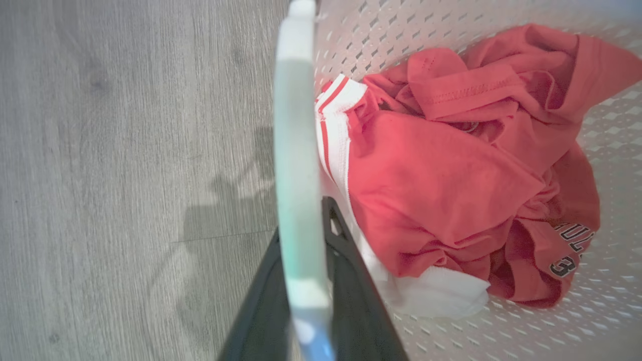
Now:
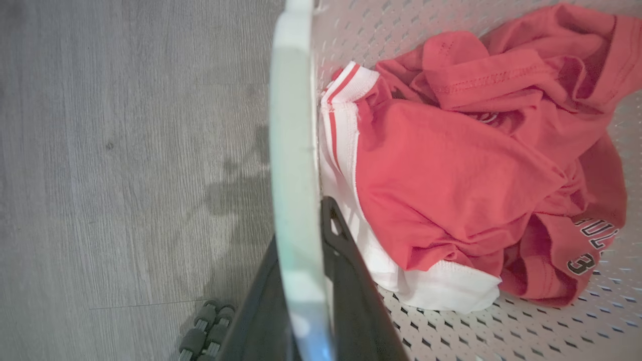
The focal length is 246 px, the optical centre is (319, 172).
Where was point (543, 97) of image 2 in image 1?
moved
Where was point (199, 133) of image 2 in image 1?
[176, 312]
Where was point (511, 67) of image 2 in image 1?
moved
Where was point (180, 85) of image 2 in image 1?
[146, 246]
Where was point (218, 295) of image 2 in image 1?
out of view
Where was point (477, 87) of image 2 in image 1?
moved
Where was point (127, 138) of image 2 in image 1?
[77, 325]
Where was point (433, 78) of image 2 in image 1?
moved
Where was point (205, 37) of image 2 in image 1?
[180, 173]
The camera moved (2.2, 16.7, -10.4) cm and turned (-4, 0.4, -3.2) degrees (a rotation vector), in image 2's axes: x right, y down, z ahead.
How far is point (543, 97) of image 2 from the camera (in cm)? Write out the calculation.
Same point in image 1: it moved, so can't triangulate
Estimated depth ≈ 15.5 cm
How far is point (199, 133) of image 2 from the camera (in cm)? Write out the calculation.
Same point in image 1: (176, 312)
Lens distortion: small
Without the rotation = (176, 312) rotated by (4, -0.4, 3.2) degrees = (172, 283)
Disparity in y = 283 - 133 = 150 px
Pixels from centre = 283 - 172 = 111 px
Depth = (focal length * move down - pixels from centre * move ahead) / disparity = (246 * 16.7 - 111 * (-10.4)) / 150 = (4108.2 - (-1154.4)) / 150 = 5262.6 / 150 = 35.1 cm
